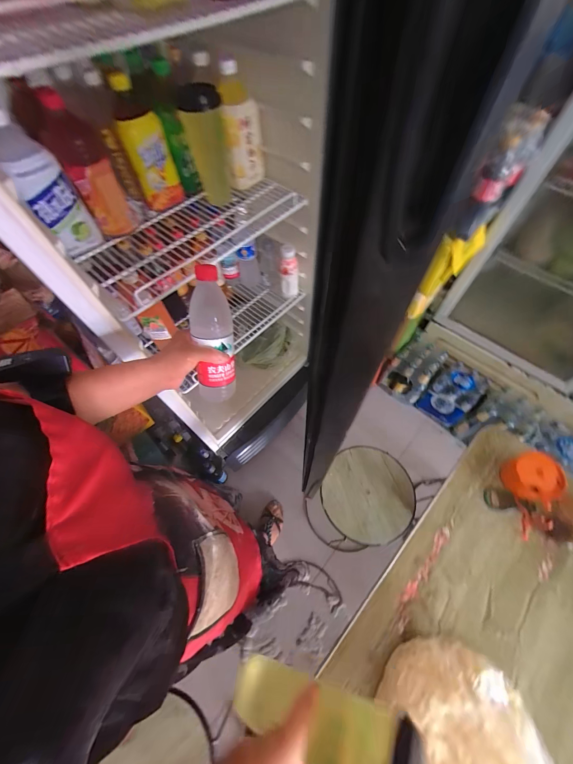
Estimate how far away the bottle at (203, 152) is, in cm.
62.3
